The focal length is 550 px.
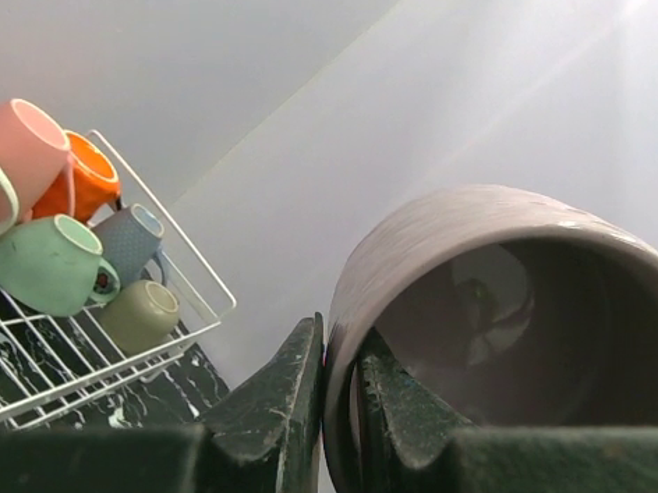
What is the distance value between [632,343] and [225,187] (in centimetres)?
75.7

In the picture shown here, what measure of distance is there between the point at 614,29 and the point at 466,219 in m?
0.72

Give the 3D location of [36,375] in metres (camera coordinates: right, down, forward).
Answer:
(-0.238, 0.105, 0.447)

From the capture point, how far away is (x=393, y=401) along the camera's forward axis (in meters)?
0.09

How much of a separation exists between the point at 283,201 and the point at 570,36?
17.84 inches

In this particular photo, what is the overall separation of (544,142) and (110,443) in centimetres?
75.1

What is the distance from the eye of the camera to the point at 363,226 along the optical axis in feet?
2.54

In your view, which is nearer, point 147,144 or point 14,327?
point 14,327

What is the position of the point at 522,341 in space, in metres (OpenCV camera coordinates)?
(0.068, 0.034, 0.189)

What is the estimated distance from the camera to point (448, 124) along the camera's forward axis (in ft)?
2.49

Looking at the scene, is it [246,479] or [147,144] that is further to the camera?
[147,144]

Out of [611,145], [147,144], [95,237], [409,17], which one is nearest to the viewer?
[95,237]

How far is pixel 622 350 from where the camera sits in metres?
0.16

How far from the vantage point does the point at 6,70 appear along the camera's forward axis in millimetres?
534

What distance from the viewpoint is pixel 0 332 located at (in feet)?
1.41

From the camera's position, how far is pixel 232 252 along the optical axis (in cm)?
83.2

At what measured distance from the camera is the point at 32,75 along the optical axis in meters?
0.56

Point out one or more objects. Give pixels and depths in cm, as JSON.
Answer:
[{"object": "lilac mug", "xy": [538, 280], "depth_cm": 18.2}]
